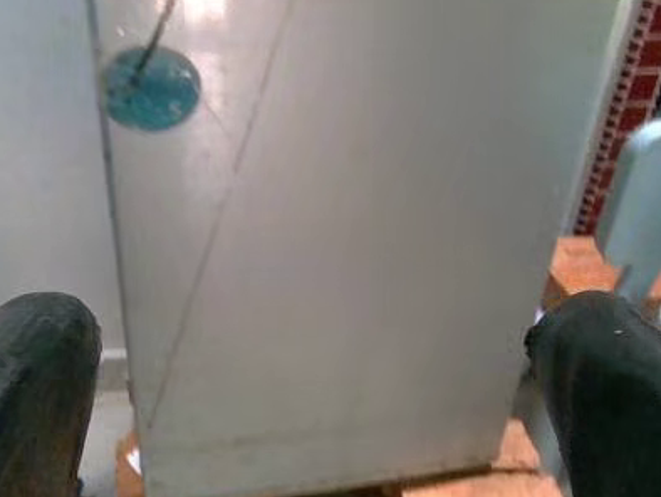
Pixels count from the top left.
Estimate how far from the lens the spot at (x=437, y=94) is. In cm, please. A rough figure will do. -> 58 cm.
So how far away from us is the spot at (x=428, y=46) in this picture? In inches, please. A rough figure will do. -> 22 in.
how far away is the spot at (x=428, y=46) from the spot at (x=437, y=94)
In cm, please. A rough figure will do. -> 4 cm.
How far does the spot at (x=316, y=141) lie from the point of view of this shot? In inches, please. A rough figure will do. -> 23 in.
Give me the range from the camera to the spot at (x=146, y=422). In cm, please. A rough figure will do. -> 68 cm.
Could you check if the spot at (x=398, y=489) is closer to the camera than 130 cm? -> Yes.
